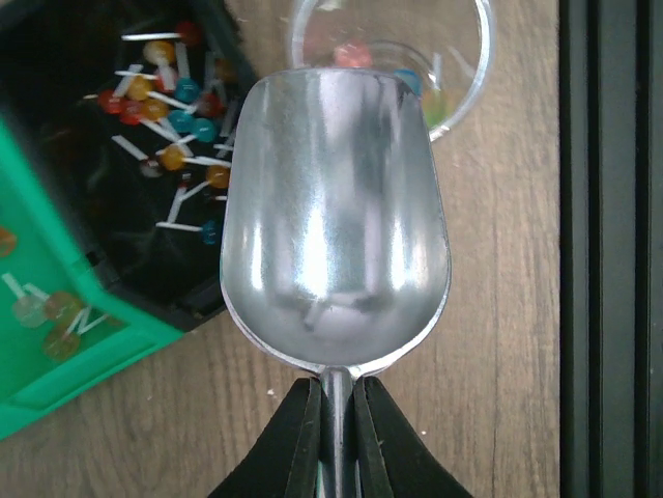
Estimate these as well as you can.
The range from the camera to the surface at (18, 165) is 196 mm.
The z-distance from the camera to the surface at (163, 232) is 268 mm.
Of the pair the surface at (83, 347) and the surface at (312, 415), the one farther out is the surface at (83, 347).
